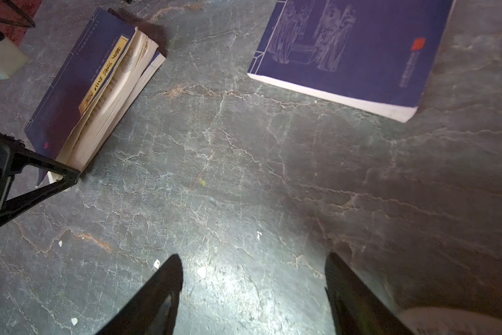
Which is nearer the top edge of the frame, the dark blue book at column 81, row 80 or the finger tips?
The dark blue book at column 81, row 80
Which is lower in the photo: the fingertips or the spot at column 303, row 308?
The spot at column 303, row 308
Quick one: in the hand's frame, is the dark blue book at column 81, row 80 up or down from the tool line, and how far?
Up 2.0 in
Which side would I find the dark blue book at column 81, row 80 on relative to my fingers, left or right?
Left
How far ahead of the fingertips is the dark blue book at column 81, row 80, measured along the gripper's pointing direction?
7.8 in
